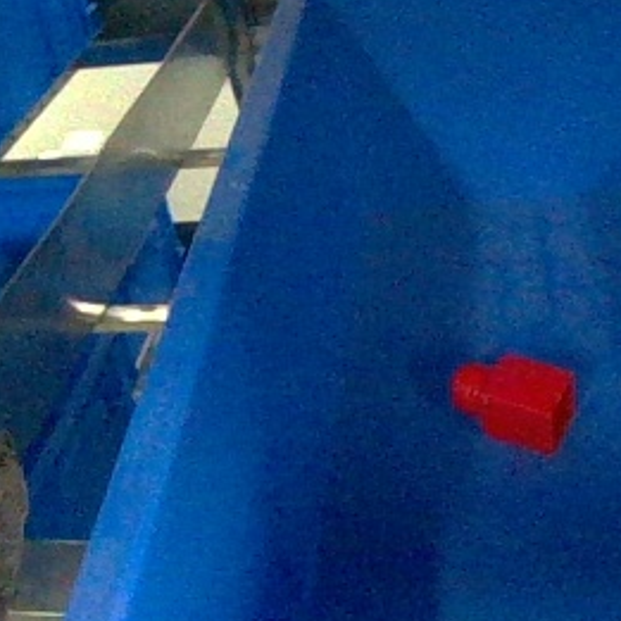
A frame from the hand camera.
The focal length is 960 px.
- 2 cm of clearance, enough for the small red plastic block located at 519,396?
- No.
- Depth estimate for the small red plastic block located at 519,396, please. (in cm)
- Approximately 46 cm.
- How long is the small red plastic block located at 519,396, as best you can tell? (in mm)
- Approximately 61 mm.
